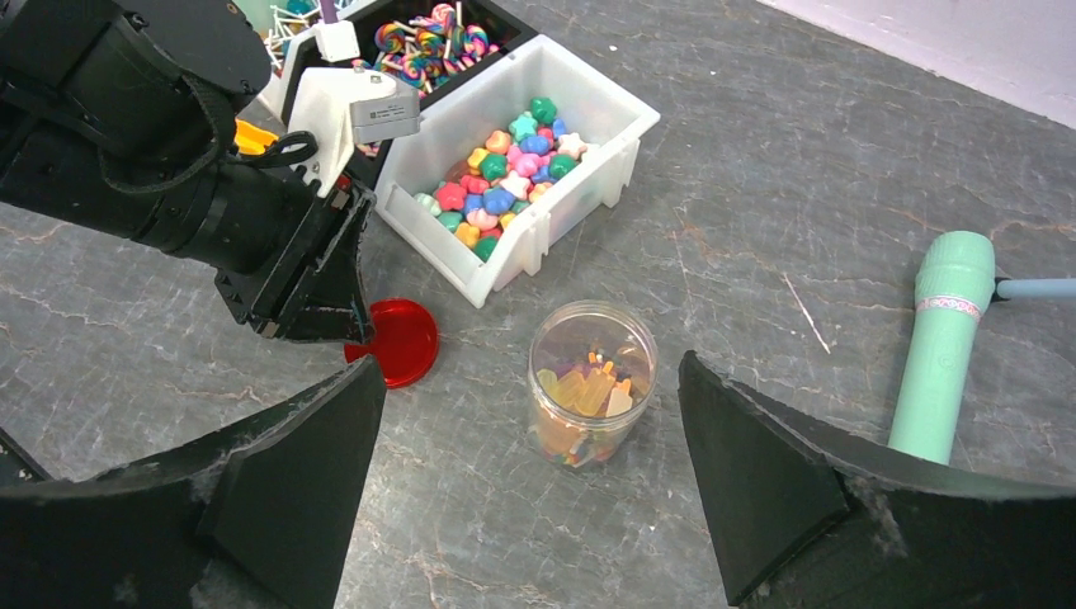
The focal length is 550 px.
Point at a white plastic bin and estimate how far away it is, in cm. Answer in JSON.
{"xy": [603, 113], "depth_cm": 41.5}
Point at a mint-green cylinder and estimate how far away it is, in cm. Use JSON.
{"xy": [954, 279], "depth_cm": 37.3}
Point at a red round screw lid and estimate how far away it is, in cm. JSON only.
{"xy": [405, 343], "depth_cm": 38.4}
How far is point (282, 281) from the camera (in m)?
0.286
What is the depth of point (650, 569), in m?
0.327
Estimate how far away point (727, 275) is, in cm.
41.7
